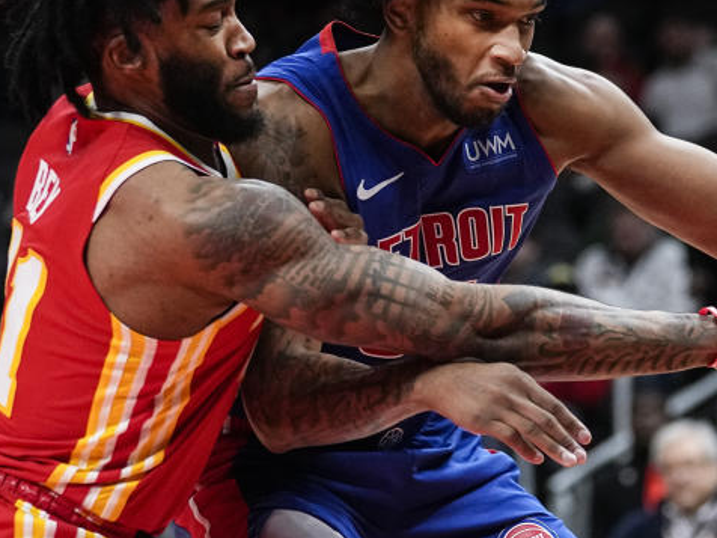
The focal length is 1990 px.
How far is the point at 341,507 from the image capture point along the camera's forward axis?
4.30 m

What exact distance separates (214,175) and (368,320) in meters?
0.40

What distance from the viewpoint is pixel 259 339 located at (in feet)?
13.8

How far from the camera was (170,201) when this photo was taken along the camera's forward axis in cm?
363

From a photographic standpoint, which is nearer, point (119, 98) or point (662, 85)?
point (119, 98)

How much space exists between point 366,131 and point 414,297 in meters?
0.69

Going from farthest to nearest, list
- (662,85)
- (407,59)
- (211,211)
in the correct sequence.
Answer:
(662,85)
(407,59)
(211,211)

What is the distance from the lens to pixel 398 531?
4.35 m

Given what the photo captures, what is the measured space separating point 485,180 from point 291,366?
26.0 inches

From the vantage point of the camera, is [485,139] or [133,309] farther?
[485,139]

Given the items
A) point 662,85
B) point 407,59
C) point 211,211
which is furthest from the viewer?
point 662,85

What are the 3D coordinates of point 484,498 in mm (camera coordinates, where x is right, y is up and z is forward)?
(280, -509, 4427)

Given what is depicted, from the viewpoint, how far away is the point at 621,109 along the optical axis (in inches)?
180

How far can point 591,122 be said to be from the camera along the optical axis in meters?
4.53

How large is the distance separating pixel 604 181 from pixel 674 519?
3797 mm

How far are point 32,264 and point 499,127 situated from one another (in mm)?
1177

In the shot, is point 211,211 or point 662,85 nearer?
point 211,211

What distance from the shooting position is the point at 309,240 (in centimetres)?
367

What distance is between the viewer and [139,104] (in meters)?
3.88

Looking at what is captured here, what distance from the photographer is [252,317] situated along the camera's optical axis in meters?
3.91

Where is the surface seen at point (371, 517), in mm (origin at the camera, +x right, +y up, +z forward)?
(28, -540, 4341)

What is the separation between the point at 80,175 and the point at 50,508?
634mm

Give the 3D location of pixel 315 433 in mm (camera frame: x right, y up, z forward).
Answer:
(-87, -335, 4078)
